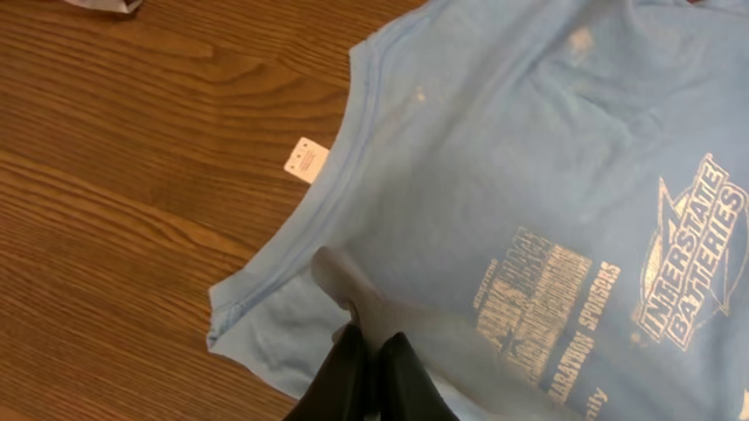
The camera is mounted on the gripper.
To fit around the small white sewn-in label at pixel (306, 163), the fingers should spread 2.3 centimeters.
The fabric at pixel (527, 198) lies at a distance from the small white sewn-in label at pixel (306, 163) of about 15.0 centimeters.
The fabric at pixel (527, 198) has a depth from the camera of 25.0 centimeters.
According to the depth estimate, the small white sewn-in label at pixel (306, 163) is 26.1 centimeters from the camera.
